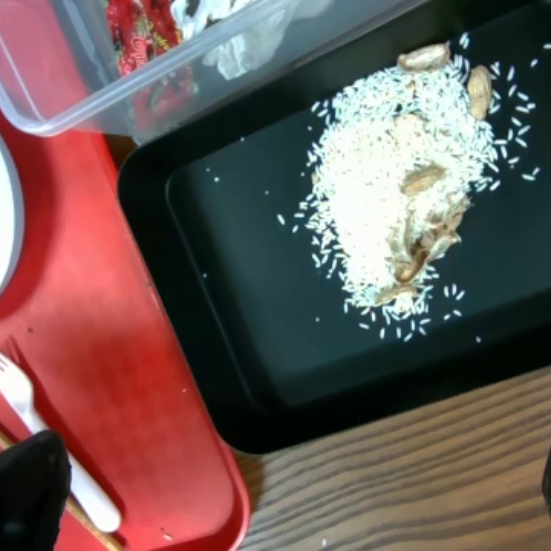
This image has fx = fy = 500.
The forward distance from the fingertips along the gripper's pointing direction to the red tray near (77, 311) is 0.22 metres.
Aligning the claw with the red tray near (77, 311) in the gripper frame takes 0.16 metres to the left and 0.09 metres down.
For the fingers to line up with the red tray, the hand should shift 0.16 metres to the left.
